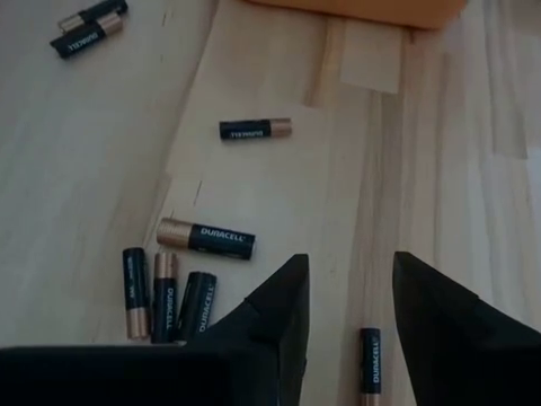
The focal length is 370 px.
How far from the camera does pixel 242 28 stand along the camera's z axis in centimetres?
25.7

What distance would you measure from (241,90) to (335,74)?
6.6 cm

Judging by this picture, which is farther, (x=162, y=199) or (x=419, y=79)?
(x=419, y=79)

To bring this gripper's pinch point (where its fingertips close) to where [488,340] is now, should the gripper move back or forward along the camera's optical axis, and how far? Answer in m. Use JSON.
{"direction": "back", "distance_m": 0.053}

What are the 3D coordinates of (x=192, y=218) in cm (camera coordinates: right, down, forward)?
(-4.2, 0.8, 20.4)

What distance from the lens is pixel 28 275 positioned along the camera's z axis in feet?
0.616

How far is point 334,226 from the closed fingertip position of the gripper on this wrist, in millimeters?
102

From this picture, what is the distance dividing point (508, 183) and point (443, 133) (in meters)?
0.054

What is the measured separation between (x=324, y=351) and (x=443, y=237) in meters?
0.098

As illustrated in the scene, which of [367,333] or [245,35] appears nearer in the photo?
[367,333]

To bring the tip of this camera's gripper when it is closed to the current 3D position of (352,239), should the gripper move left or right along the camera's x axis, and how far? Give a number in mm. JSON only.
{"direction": "right", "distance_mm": 26}

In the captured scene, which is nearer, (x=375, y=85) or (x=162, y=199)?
(x=162, y=199)

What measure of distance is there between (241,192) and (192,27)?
125 mm

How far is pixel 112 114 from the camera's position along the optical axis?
0.735 ft

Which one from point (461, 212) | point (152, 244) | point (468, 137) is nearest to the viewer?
point (152, 244)

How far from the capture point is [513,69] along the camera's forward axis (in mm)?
266

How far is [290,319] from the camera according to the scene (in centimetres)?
7.0

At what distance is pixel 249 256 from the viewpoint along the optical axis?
19.0 cm

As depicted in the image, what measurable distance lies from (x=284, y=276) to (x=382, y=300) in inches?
4.96

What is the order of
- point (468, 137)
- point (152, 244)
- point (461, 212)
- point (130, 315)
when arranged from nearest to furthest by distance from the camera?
point (130, 315) → point (152, 244) → point (461, 212) → point (468, 137)

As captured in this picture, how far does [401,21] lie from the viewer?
259 mm

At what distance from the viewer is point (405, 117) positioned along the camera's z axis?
0.788 ft

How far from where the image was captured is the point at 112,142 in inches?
8.55

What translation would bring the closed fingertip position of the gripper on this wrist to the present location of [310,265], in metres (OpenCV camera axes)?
(0.001, 0.015, 0.091)

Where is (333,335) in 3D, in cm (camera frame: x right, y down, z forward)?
(3.3, 6.8, 18.6)

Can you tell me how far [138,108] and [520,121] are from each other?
0.260 meters

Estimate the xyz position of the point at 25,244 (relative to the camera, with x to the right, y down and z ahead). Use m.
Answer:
(-0.121, 0.021, 0.193)
